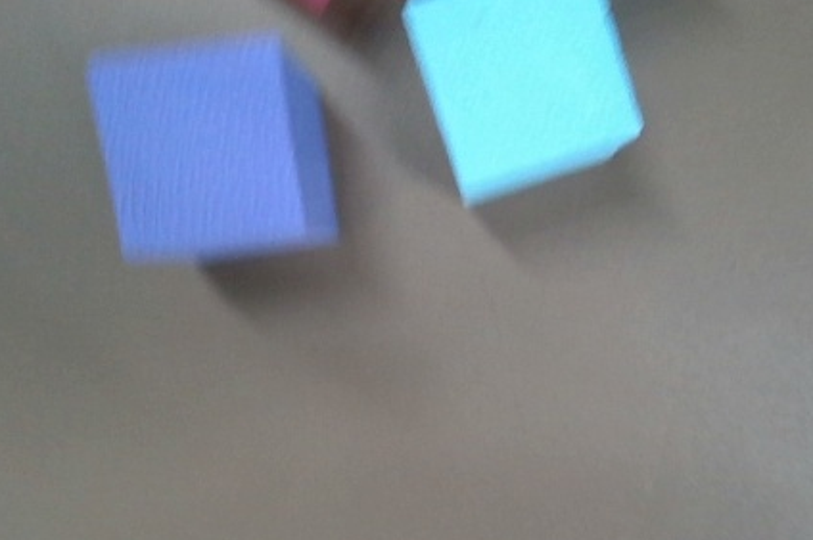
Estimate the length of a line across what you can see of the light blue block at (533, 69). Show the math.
Real size ≈ 6.0 cm
Edges: (433, 103), (618, 42)
Size in the image = √((618 - 433)² + (103 - 42)²) = 195 px
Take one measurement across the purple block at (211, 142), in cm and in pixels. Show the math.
Real size ≈ 6.6 cm
Edges: (197, 42), (228, 256)
Size in the image = √((228 - 197)² + (256 - 42)²) = 216 px
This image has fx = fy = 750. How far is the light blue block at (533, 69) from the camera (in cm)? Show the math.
Depth = focal length × real size / size in the image = 750 × 6.0 / 195 = 23.1 cm
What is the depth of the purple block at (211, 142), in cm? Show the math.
Depth = focal length × real size / size in the image = 750 × 6.6 / 216 = 22.9 cm
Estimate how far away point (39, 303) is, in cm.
29.7
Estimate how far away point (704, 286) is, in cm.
30.0
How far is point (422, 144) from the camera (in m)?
0.290
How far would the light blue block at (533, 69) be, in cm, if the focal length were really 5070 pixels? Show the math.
Depth = focal length × real size / size in the image = 5070 × 6.0 / 195 = 156.0 cm
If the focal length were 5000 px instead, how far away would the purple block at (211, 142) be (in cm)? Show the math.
Depth = focal length × real size / size in the image = 5000 × 6.6 / 216 = 152.8 cm
